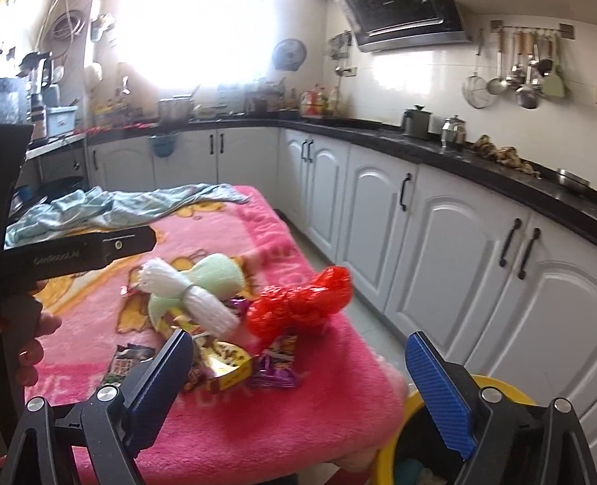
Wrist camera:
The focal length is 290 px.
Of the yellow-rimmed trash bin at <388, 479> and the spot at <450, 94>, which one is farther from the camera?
the spot at <450, 94>
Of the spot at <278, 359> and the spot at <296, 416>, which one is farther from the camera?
the spot at <278, 359>
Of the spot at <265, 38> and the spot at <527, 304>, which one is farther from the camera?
the spot at <265, 38>
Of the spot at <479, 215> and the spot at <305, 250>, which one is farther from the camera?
the spot at <305, 250>
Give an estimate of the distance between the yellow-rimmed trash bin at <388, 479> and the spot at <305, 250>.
1491 millimeters
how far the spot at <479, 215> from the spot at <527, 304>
258 millimeters
